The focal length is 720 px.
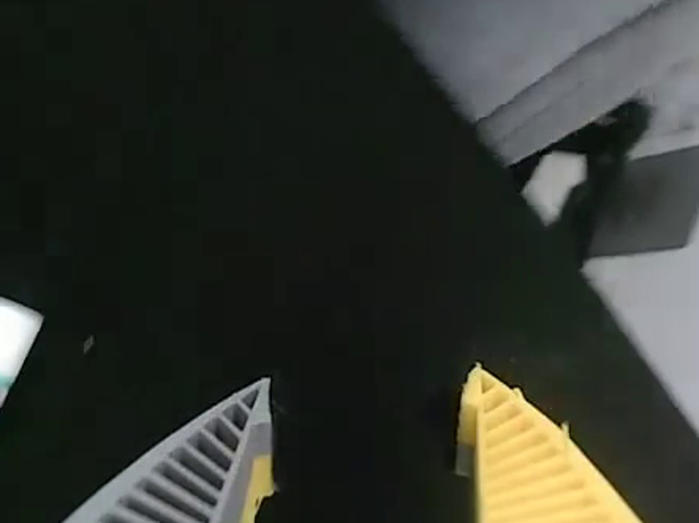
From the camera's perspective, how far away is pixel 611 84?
0.444m

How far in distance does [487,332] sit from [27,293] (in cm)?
21.3

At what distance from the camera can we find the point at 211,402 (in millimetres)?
271

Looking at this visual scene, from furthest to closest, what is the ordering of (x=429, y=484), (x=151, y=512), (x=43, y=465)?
(x=429, y=484), (x=43, y=465), (x=151, y=512)

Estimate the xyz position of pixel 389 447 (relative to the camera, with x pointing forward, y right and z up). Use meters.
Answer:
(0.316, 0.018, -0.082)

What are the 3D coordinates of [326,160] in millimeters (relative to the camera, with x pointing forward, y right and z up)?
(312, -10, 44)

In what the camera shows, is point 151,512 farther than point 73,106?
No

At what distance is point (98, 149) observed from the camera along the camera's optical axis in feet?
0.843

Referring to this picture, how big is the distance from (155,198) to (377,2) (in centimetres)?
14.8

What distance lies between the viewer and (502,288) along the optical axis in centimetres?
36.6

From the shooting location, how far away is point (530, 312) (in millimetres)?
377

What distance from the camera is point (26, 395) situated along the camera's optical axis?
9.27 inches

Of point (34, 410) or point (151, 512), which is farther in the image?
point (34, 410)

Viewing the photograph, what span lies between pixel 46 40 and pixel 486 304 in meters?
0.226

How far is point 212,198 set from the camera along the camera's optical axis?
28.0 centimetres

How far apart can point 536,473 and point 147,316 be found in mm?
186

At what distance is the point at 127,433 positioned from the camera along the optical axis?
25.2cm

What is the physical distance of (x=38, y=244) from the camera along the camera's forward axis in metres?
0.242

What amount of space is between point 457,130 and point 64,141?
18.9 centimetres

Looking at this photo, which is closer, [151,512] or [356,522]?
[151,512]

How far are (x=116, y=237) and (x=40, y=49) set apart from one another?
0.069 m

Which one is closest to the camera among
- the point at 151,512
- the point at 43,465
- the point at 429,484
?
the point at 151,512

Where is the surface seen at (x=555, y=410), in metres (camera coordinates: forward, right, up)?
(0.381, 0.110, -0.079)
